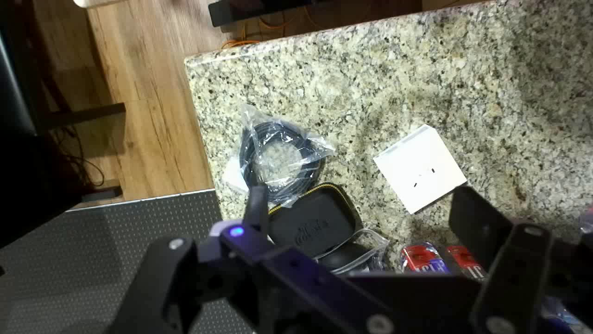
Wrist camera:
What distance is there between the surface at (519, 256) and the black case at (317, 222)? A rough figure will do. It comes to 0.45 meters.
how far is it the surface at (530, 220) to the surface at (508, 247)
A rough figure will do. About 0.59 meters, straight-line.
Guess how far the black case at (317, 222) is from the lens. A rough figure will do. The depth is 0.54 meters.
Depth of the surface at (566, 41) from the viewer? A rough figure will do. About 0.49 meters from the camera.
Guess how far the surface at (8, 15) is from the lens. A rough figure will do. Looks like 0.89 meters.
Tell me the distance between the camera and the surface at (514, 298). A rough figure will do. Approximately 0.08 meters.
